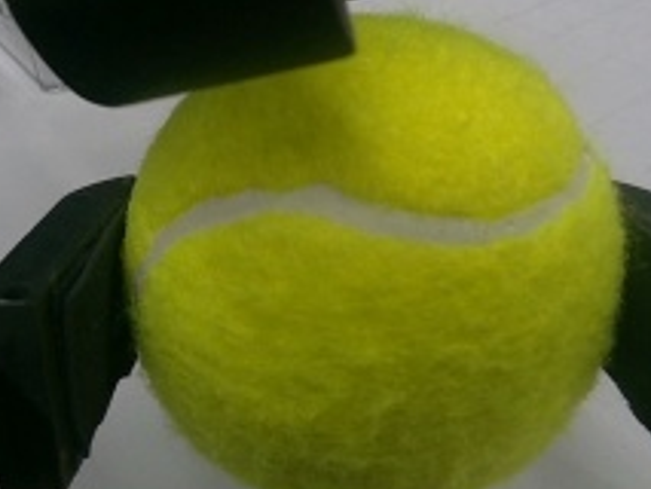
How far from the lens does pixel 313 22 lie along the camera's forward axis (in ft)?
0.132

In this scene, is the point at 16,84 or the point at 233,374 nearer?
the point at 233,374

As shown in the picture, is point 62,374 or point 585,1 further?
point 585,1

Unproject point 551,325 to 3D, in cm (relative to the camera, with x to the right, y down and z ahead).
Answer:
(2.0, 0.7, 5.9)

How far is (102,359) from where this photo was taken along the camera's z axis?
0.073 metres

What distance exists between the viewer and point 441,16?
345 millimetres

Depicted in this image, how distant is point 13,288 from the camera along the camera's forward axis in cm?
6.2

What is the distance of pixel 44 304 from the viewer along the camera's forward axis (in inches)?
2.43

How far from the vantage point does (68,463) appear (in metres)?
0.067

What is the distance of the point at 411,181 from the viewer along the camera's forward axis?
0.176ft

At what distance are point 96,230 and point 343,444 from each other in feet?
0.120

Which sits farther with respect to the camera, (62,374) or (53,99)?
(53,99)

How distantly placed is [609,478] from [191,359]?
0.128m

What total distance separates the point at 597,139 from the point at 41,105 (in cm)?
23.0

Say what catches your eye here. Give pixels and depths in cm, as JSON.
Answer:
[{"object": "ball", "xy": [377, 267], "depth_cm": 5.4}]

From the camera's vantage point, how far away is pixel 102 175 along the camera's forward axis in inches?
9.58

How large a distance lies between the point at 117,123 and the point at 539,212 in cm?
24.2

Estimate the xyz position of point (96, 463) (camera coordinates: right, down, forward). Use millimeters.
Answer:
(-54, 51, 158)
